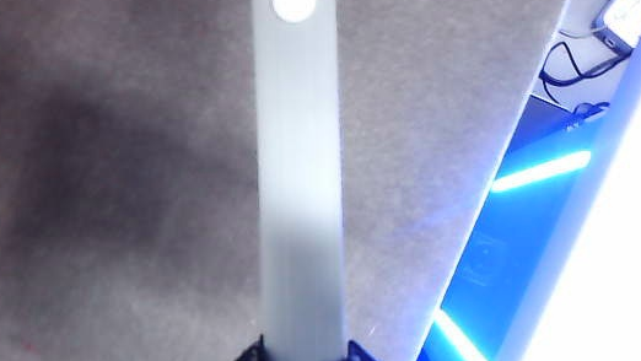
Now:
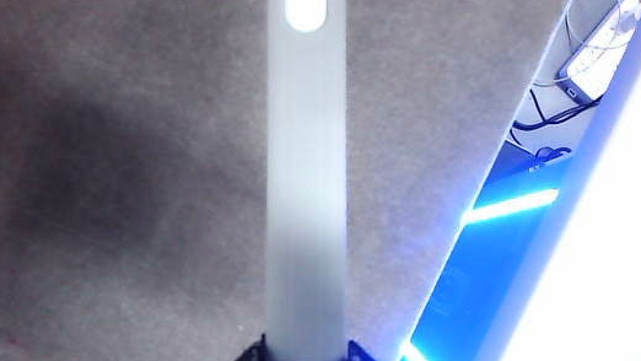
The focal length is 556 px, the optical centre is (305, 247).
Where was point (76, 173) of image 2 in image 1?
[75, 175]
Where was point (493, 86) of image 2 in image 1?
[508, 49]
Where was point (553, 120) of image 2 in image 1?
[590, 74]
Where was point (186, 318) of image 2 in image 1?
[197, 316]
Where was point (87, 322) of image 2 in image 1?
[99, 325]
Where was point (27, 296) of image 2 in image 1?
[38, 303]
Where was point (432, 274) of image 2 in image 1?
[451, 256]
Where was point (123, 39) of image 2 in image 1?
[111, 32]
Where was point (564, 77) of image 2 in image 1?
[601, 26]
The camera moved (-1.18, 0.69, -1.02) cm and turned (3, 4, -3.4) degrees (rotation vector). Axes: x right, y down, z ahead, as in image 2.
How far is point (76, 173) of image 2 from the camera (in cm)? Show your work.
Match in image 1: (75, 175)
Lens distortion: small
Without the rotation = (75, 175) rotated by (-3, -4, 3.4) degrees = (34, 188)
Disparity in x = 34 - 76 = -42 px
Pixels from centre = 34 - 305 = -271 px
Depth = (focal length * move right - pixels from centre * move ahead) / disparity = (556 * (-1.18) - (-271) * (-1.02)) / (-42) = (-656.08 - 276.42) / (-42) = -932.5 / (-42) = 22.2 cm
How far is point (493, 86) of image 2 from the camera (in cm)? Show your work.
Match in image 1: (508, 49)
Lens distortion: small
Without the rotation = (508, 49) rotated by (-3, -4, 3.4) degrees = (472, 96)
Disparity in x = 472 - 493 = -21 px
Pixels from centre = 472 - 305 = 167 px
Depth = (focal length * move right - pixels from centre * move ahead) / disparity = (556 * (-1.18) - 167 * (-1.02)) / (-21) = (-656.08 - (-170.34)) / (-21) = -485.74 / (-21) = 23.1 cm
